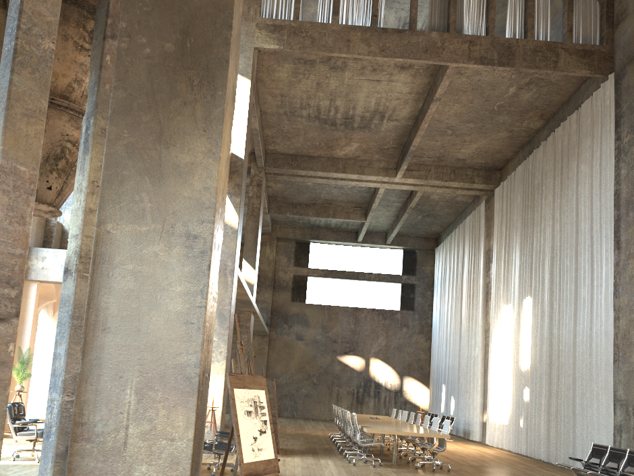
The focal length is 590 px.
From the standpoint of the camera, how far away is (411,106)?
1701 cm

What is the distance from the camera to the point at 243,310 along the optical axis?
762 inches

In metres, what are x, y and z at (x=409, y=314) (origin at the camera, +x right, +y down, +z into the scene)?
(4.59, 3.81, 29.18)

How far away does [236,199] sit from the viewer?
1279cm

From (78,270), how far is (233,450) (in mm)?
4000

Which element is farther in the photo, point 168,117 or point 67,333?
point 67,333

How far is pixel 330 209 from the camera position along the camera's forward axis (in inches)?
1028

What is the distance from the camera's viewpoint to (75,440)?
5025 mm

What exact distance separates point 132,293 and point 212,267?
768 millimetres

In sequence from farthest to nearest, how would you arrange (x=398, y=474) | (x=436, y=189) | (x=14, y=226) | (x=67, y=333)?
1. (x=436, y=189)
2. (x=398, y=474)
3. (x=67, y=333)
4. (x=14, y=226)

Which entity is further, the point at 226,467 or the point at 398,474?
the point at 398,474

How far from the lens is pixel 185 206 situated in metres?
5.59

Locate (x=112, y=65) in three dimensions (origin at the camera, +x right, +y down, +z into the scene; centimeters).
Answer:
(-238, -199, 721)

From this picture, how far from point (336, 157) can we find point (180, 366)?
53.3 feet

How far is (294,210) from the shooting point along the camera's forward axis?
2603 centimetres

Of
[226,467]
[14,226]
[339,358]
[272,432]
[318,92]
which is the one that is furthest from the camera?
[339,358]

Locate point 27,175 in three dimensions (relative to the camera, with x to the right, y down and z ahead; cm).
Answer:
(-240, -51, 498)

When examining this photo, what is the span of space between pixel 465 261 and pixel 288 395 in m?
10.8

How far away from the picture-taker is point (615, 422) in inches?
461

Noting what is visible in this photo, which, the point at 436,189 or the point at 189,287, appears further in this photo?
the point at 436,189

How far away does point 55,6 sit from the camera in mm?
5392

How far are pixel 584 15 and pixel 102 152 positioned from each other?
12.2 meters

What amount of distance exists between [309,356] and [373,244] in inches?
251
